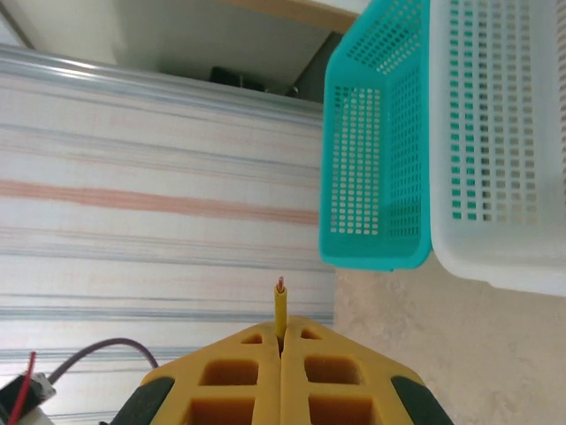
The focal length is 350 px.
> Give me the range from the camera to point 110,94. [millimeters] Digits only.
711
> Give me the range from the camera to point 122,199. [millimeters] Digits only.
700
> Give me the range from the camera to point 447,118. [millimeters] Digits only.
322
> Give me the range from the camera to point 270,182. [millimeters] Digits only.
793
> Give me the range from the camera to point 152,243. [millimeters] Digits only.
709
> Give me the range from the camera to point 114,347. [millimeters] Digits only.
668
